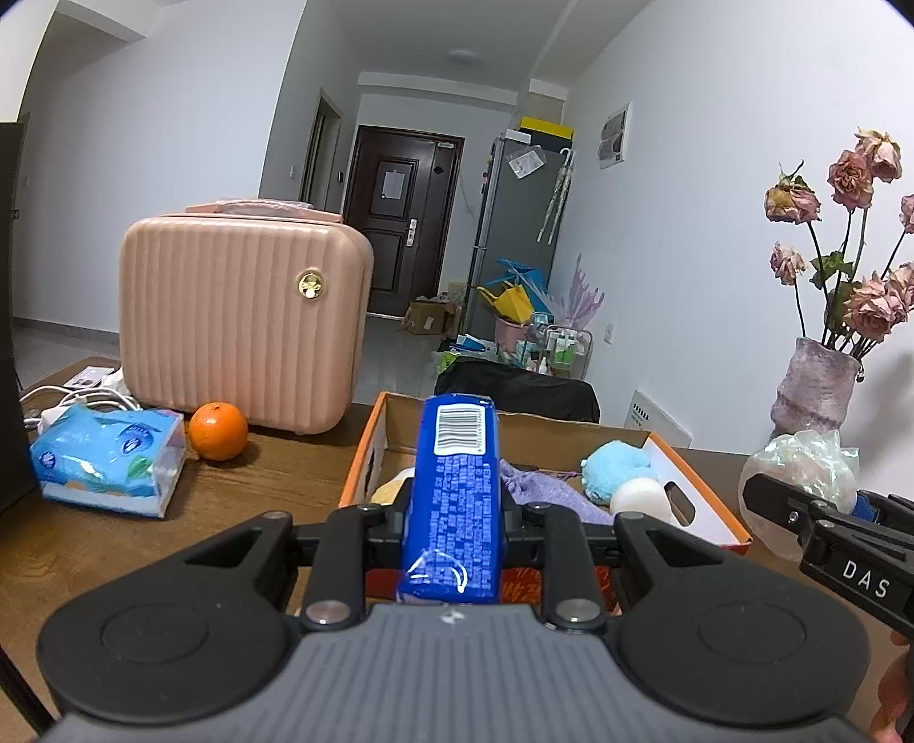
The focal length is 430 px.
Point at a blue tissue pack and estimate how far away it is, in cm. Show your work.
Position in the image: (455, 486)
Endpoints: (410, 495), (500, 502)
Apparent size = sqrt((500 - 410)^2 + (502 - 495)^2) = 90 px
True size ≈ 2.4 cm
Depth = focal length * true size / apparent size = 430 * 2.4 / 90 = 11.5 cm
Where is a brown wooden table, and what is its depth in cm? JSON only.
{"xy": [275, 458], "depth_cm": 41.8}
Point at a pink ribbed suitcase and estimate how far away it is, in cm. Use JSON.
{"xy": [240, 320], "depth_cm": 40.6}
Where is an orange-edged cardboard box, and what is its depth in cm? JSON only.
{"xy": [709, 492], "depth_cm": 35.4}
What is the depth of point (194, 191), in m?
2.194
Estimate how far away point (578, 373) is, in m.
2.071
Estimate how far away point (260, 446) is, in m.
0.433
